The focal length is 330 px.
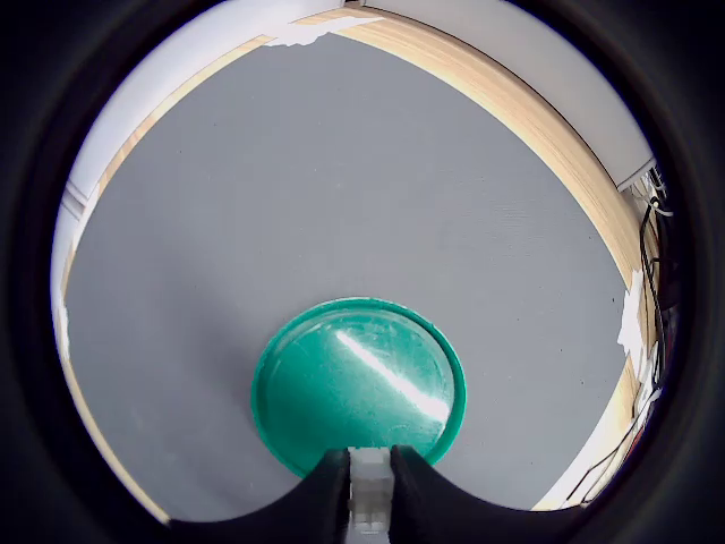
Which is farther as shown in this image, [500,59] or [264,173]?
[500,59]

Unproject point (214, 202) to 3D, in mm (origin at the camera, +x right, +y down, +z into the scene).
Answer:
(-73, -38, 134)

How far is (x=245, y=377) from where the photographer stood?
0.12 meters

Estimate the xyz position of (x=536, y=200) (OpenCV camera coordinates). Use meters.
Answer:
(0.097, -0.046, 0.151)

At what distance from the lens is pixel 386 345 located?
4.85 inches

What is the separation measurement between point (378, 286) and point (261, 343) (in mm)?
54

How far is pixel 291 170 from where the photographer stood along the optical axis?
5.52 inches

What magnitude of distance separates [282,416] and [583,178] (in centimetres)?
24.4

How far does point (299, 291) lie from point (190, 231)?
64 mm

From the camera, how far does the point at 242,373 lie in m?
0.12

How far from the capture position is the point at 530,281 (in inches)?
5.48

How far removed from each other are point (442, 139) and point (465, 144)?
14mm

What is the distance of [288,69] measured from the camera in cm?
15.8

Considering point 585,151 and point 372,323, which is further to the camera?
point 585,151

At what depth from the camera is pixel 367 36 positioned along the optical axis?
174 millimetres

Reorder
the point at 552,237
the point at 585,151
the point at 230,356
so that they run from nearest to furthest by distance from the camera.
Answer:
the point at 230,356 < the point at 552,237 < the point at 585,151

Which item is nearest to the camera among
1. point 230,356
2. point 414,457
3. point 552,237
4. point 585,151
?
point 414,457

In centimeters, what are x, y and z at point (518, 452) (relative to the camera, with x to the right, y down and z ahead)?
(8.0, 9.0, 12.0)

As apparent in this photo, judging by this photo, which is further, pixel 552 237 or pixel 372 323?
pixel 552 237

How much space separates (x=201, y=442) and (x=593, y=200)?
28.8 centimetres

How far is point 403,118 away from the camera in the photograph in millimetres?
153

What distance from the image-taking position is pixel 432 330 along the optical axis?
0.407 feet

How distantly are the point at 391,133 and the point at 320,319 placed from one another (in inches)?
3.93
